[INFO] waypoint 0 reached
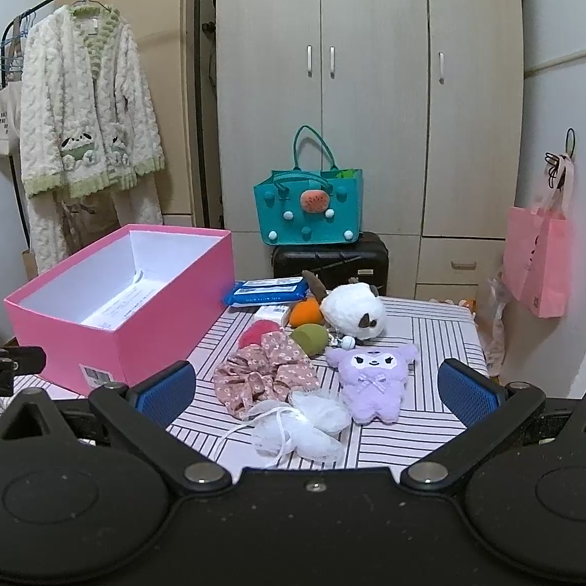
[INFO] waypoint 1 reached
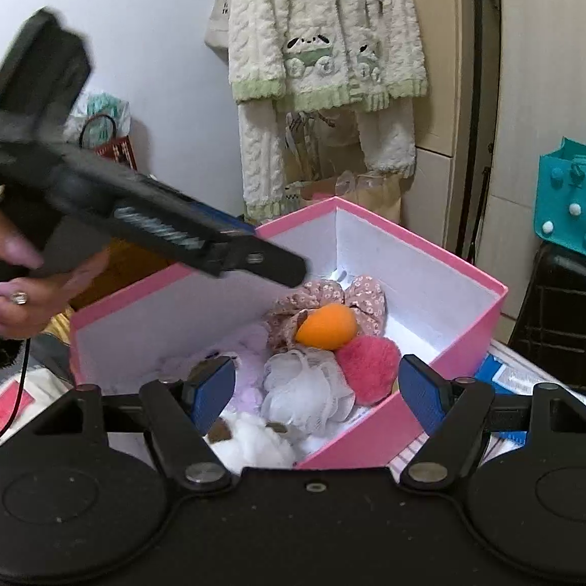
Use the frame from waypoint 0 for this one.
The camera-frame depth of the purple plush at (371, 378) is 36.7cm.
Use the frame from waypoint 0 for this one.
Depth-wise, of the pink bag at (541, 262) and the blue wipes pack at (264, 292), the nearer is the blue wipes pack.
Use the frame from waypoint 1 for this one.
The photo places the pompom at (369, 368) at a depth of 29.2cm.
